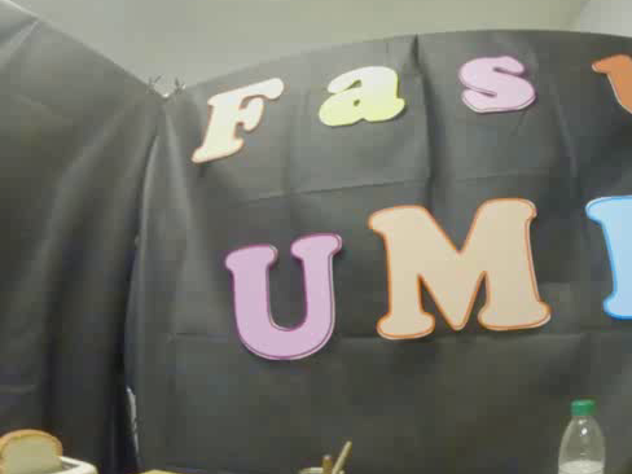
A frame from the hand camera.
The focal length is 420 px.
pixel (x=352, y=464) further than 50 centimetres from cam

Yes.

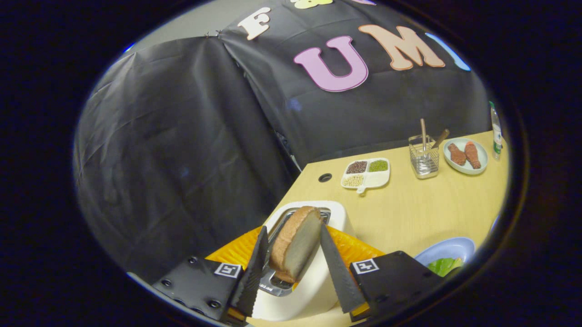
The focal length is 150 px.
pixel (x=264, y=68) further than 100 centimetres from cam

No.

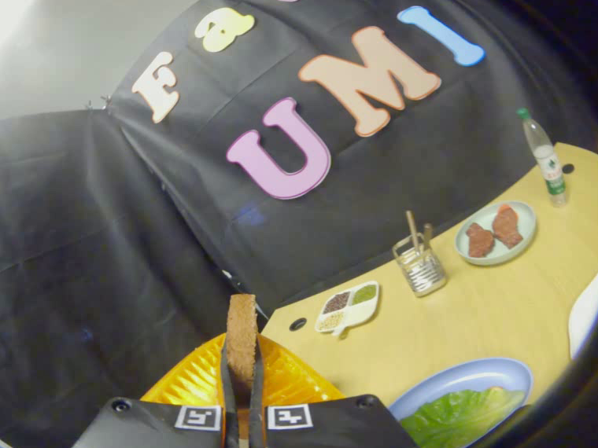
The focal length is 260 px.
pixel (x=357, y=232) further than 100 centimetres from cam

No.

